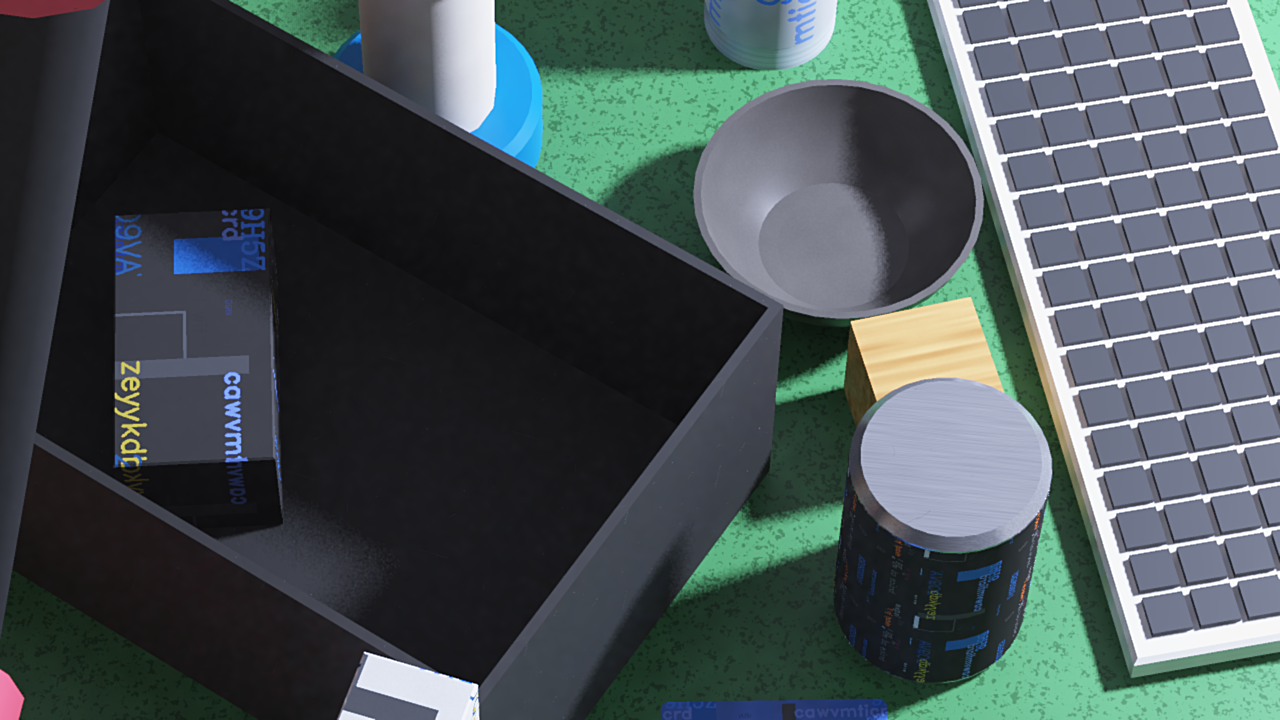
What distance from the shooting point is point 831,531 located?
1.583m

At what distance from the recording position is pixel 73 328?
162.4cm

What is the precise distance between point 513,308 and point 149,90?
178mm

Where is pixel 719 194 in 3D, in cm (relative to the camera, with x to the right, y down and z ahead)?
(3.2, -6.7, 163.9)

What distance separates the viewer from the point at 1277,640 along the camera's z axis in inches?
60.91

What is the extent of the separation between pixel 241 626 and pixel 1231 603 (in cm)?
37.8

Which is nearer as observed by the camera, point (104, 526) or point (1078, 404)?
point (104, 526)

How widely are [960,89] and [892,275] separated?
93 mm

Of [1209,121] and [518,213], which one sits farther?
[1209,121]

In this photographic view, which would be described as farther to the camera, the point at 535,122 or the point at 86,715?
the point at 535,122

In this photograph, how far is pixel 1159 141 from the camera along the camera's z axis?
1664 millimetres

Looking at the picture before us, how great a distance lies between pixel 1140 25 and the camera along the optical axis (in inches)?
66.75

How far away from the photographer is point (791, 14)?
1.669 metres

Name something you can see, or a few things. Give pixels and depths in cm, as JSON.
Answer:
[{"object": "box", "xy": [198, 365], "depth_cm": 155.5}, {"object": "bowl", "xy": [838, 200], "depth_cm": 166.2}]

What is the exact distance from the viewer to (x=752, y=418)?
1536mm

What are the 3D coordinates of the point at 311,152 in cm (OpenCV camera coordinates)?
(-13.0, -8.2, 161.1)

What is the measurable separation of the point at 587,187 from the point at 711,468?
192 millimetres

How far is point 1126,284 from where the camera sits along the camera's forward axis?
1.627 meters
